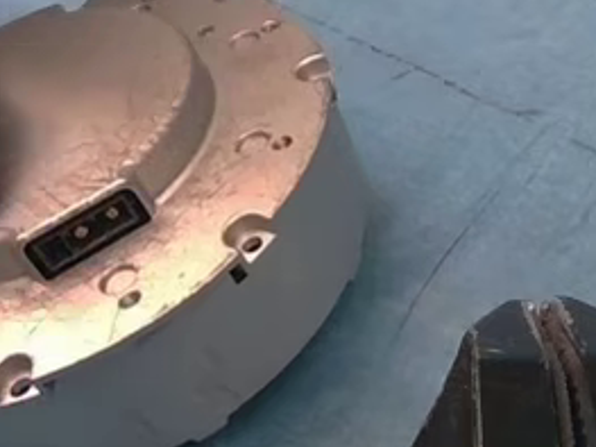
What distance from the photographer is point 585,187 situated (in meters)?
0.168

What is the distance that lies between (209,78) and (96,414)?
0.194 feet

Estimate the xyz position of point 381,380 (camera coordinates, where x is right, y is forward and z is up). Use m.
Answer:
(0.014, 0.151, -0.027)

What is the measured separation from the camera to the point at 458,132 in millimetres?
189

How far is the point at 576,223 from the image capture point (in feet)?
0.530

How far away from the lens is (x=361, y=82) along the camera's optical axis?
0.211 meters

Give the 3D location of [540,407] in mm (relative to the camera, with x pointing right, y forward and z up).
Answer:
(20, 72, -15)

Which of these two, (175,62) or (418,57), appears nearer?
(175,62)

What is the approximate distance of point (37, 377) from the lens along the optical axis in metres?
0.125

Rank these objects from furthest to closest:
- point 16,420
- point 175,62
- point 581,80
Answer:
point 581,80 → point 175,62 → point 16,420

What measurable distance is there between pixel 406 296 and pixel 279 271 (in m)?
0.034

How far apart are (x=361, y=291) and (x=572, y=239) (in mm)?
40

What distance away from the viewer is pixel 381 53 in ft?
0.711

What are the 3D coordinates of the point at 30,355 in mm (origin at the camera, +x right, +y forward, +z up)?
(-36, 129, -18)

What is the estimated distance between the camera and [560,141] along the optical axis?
17.8 centimetres

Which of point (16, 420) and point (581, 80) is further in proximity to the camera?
point (581, 80)

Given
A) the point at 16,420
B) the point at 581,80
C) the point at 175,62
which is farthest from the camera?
the point at 581,80

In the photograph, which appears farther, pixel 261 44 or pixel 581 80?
pixel 581 80

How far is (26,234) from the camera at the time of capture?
13.6 centimetres

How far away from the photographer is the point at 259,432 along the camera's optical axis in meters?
0.151

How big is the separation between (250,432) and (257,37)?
0.228ft

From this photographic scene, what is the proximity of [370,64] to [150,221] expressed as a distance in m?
0.093
